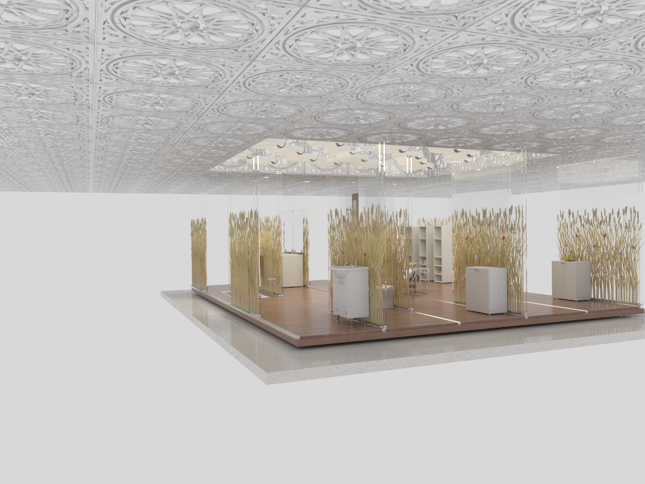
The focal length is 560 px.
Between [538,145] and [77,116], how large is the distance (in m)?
7.37

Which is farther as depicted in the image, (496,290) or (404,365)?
(496,290)

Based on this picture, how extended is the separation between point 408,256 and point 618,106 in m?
3.87

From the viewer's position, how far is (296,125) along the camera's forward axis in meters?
7.57

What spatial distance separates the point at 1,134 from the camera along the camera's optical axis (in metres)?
7.97

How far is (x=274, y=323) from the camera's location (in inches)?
325

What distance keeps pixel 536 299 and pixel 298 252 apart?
19.4 feet

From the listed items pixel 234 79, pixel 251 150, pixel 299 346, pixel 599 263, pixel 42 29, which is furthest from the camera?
pixel 251 150

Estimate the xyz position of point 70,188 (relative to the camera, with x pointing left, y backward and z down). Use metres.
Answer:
(7.64, -16.92, -1.63)

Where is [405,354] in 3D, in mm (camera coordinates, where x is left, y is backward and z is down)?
(-1009, -6803, 1369)

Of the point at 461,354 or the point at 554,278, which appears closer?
the point at 461,354

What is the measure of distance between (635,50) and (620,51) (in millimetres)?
108

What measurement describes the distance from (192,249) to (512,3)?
38.0 feet

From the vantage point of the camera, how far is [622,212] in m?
9.82

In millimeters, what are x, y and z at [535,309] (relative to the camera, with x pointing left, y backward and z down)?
(-3560, -9327, 1131)

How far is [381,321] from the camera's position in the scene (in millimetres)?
7631

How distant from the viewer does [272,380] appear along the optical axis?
6022 millimetres

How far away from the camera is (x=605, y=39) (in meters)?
4.34

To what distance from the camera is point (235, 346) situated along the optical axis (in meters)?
7.40

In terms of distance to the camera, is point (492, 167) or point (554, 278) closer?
point (492, 167)

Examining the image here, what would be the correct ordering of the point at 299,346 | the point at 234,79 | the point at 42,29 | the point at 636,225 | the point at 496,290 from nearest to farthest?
the point at 42,29 < the point at 234,79 < the point at 299,346 < the point at 496,290 < the point at 636,225

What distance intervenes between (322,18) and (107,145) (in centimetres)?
627

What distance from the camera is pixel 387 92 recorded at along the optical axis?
5.89 m
